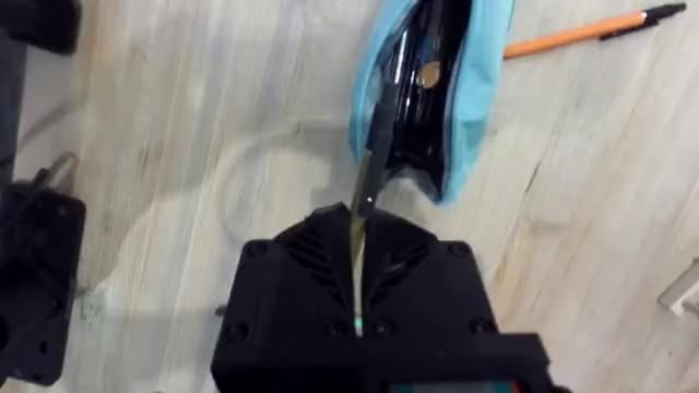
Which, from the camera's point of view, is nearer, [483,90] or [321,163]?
[483,90]

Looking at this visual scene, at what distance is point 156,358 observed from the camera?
0.40 metres

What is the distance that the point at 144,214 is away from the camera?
0.37m

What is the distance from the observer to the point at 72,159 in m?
0.36

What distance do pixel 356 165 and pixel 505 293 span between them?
0.19 meters

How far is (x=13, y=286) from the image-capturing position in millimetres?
351

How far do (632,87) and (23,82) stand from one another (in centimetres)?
51.9

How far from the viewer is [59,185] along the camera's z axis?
1.191 feet

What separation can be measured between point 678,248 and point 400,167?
0.28 metres

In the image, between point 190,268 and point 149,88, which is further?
point 190,268

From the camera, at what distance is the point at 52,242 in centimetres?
36.1

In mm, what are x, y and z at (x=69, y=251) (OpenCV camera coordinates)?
(-263, 56, 367)

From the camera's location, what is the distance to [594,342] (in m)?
0.39

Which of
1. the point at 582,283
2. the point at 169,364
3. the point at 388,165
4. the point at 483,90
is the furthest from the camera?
the point at 169,364

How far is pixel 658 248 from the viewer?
36.6cm

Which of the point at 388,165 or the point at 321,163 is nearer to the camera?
the point at 388,165

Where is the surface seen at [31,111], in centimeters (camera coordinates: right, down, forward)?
(-28.3, -6.9, 34.8)

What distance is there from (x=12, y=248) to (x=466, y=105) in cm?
40.4

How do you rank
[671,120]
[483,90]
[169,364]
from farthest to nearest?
[169,364]
[671,120]
[483,90]

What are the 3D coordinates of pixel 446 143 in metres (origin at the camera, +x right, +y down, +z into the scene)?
(0.061, -0.032, 0.267)

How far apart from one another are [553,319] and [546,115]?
195 millimetres

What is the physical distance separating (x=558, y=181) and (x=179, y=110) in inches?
13.32

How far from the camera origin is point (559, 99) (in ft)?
1.11
